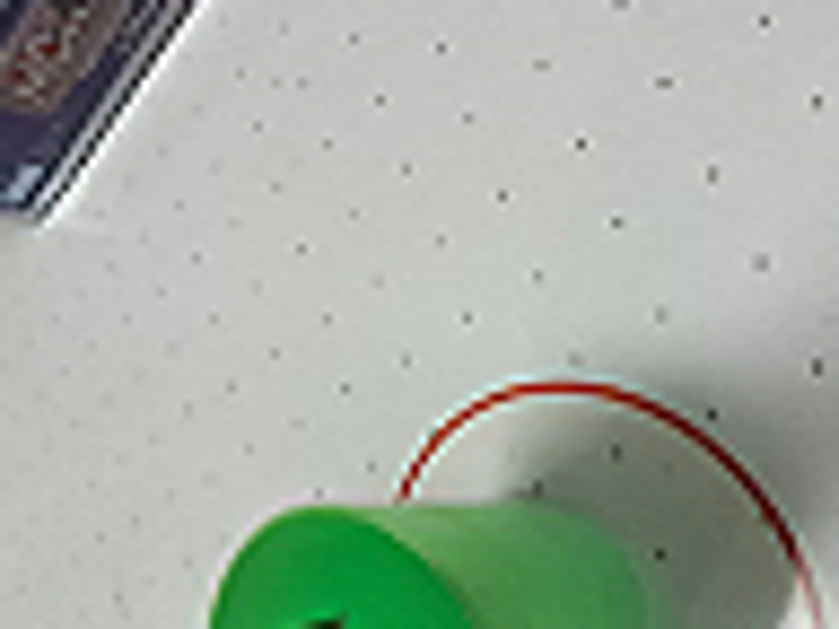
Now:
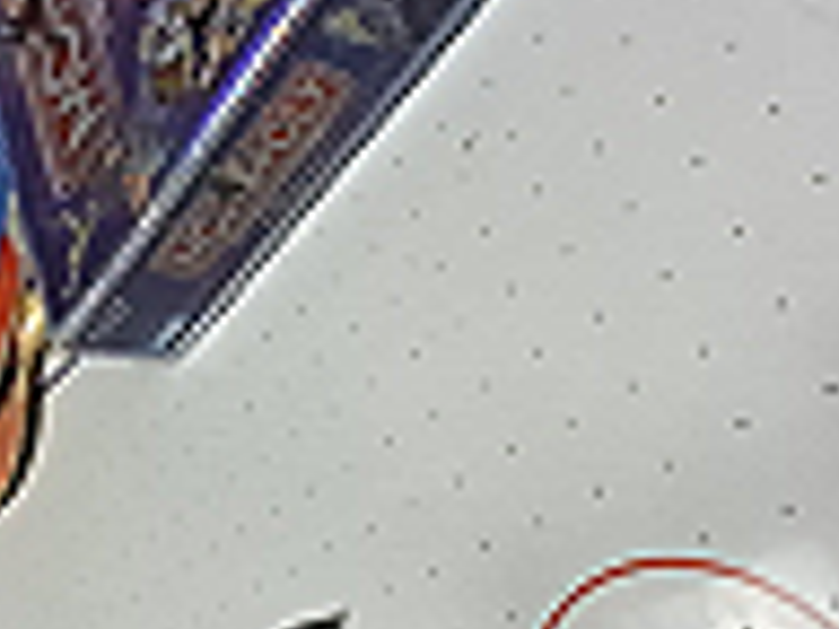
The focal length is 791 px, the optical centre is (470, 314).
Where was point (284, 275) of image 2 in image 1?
[144, 116]
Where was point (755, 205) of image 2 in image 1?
out of view
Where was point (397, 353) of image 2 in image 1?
[258, 190]
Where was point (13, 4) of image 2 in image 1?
out of view
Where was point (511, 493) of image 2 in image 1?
[377, 331]
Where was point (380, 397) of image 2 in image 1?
[243, 240]
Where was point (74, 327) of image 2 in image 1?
out of view
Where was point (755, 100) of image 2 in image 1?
out of view
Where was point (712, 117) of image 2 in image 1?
out of view
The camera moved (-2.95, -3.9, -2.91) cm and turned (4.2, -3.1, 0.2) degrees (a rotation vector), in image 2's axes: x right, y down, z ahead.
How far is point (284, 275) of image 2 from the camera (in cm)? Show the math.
Match in image 1: (144, 116)
Lens distortion: small
With the camera's turn undone = (144, 116) rotated by (-4.2, 3.1, -0.2) degrees = (197, 181)
Disparity in y = 181 - 275 = -94 px
Pixels from centre = 181 - 314 = -133 px
Depth = (focal length · move down - pixels from centre · move ahead) / disparity = (791 · (-3.9) - (-133) · (-2.91)) / (-94) = (-3084.9 - 387.03) / (-94) = -3471.93 / (-94) = 36.9 cm
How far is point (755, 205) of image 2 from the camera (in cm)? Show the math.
Match in image 1: out of view, so can't triangulate
Depth ≈ 22.9 cm
